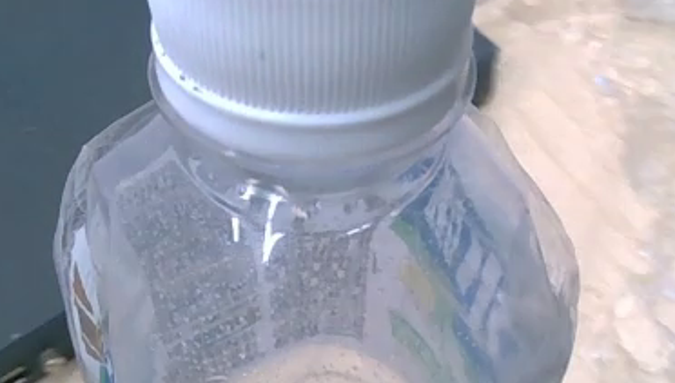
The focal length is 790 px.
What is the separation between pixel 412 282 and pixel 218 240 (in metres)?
0.02

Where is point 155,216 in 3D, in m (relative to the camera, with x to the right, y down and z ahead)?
(-0.020, 0.003, 0.087)

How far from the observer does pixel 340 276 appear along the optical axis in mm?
82

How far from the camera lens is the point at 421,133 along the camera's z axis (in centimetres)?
7.3

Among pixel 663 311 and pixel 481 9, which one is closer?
pixel 663 311

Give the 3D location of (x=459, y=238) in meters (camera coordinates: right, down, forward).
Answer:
(0.014, 0.005, 0.088)

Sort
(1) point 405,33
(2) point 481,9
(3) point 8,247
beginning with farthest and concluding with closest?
(2) point 481,9 → (3) point 8,247 → (1) point 405,33

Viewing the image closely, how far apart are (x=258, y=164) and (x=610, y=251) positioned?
384mm

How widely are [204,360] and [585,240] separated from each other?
1.230 feet

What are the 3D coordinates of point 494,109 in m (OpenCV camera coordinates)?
(0.097, -0.049, 0.488)

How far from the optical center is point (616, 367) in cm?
38.2

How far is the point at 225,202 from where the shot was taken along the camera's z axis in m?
0.08

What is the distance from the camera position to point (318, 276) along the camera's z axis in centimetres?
8.1

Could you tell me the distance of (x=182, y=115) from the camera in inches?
2.93

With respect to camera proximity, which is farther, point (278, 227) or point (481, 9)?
point (481, 9)

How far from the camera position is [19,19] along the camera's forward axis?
0.50 m

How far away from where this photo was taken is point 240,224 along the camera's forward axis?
0.267 ft

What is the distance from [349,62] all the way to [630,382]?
0.36 m

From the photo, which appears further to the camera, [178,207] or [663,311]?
[663,311]

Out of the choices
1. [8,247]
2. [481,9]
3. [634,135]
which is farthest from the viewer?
[481,9]

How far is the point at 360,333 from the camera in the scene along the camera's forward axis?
0.08 m
